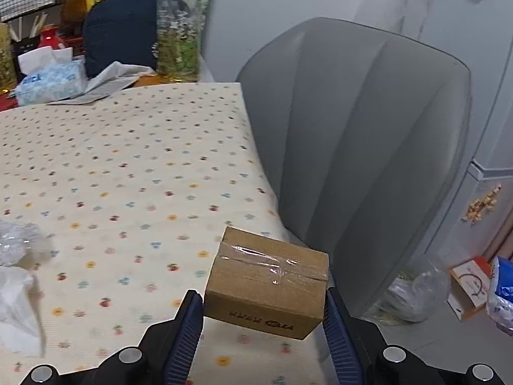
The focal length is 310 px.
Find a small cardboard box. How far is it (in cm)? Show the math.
Pixel: (264, 283)
Edge pixels: (211, 270), (324, 300)
Size in pixels = √((324 - 211)² + (300 - 270)²) = 117 px
Real size ≈ 4.4 cm
Distance from the camera = focal length · real size / size in pixels = 310 · 4.4 / 117 = 11.7 cm
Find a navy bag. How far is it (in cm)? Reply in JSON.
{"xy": [121, 26], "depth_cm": 50.9}
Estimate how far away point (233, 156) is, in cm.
35.3
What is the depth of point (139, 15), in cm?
50.5
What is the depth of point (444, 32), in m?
0.750
